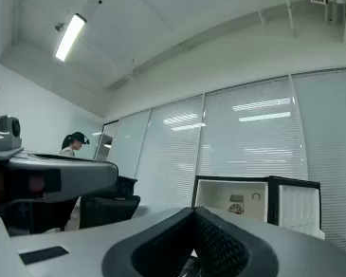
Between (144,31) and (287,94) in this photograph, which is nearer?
(287,94)

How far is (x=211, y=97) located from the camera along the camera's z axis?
5.765 ft

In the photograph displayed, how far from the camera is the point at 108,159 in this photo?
2.91 metres

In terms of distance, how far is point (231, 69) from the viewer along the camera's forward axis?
1.67 meters

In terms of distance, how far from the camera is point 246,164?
48.27 inches

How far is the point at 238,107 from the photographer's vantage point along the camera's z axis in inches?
57.65

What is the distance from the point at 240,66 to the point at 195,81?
26.88 inches

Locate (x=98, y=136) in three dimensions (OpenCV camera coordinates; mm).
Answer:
(-1986, -60, 3665)

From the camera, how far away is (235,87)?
156.4 cm

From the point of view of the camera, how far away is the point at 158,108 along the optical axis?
93.53 inches

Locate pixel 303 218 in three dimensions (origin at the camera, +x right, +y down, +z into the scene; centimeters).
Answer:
(62.6, 40.5, 47.3)

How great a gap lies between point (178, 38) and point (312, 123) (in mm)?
2258

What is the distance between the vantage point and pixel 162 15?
187.1cm

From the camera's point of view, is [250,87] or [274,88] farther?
[250,87]

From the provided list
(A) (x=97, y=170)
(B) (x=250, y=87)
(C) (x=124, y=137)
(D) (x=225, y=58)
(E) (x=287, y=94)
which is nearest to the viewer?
(A) (x=97, y=170)

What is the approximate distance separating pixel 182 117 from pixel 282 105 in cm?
124.5

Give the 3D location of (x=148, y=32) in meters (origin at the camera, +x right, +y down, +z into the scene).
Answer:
(-0.481, -1.833, 2.184)

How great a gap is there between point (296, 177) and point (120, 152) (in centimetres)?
266.6

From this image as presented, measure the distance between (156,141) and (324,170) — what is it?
6.530 feet

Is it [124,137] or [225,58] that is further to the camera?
[124,137]

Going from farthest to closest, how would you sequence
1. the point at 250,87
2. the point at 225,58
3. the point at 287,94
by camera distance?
the point at 225,58 > the point at 250,87 > the point at 287,94

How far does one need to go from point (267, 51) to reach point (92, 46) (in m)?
3.18

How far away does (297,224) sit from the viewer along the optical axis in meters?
0.46
